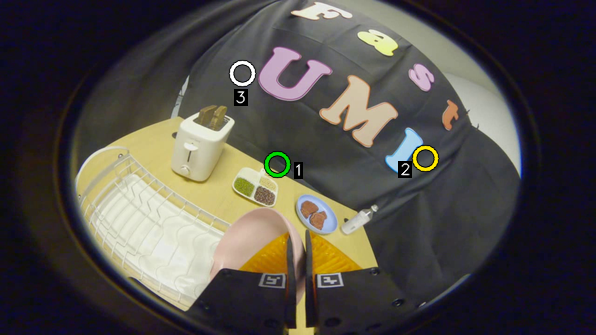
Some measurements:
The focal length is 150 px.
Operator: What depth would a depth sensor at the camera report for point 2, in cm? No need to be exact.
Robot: approx. 77 cm
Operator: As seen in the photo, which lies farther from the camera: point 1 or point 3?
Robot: point 1
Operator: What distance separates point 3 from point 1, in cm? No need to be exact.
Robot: approx. 60 cm
